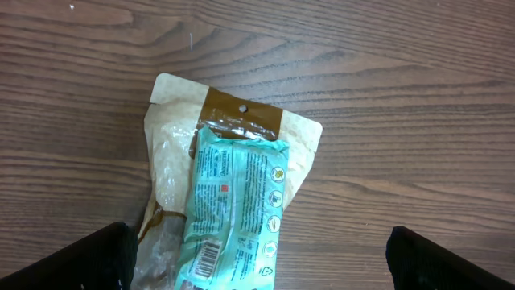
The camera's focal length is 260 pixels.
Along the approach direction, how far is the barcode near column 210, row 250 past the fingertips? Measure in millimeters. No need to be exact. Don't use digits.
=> seventy-two millimetres
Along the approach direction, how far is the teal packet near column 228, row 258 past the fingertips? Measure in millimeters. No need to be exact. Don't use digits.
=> sixty-nine millimetres
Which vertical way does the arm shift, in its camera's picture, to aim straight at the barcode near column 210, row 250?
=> down
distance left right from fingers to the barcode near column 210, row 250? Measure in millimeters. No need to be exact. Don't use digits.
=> left: thirty-six millimetres
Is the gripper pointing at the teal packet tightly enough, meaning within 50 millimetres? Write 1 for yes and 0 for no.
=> 0
